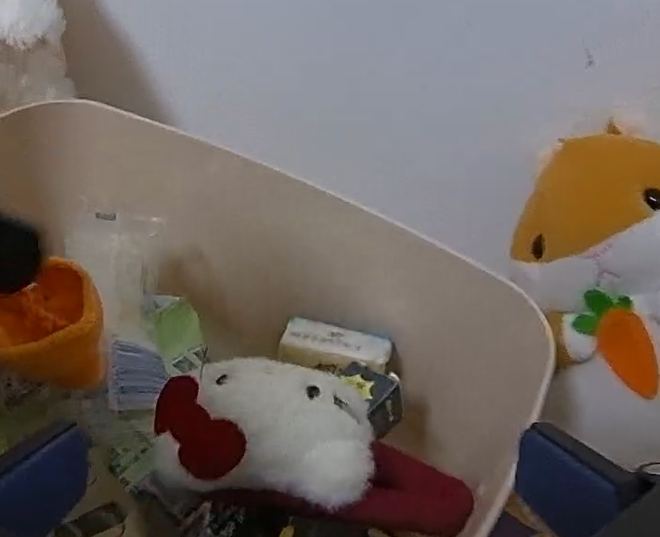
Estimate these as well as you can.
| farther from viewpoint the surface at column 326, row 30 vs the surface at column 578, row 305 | the surface at column 326, row 30 |
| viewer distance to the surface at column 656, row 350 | 0.281 m |
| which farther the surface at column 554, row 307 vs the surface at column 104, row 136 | the surface at column 104, row 136 |
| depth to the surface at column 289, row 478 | 0.211 m |
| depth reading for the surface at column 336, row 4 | 0.357 m |
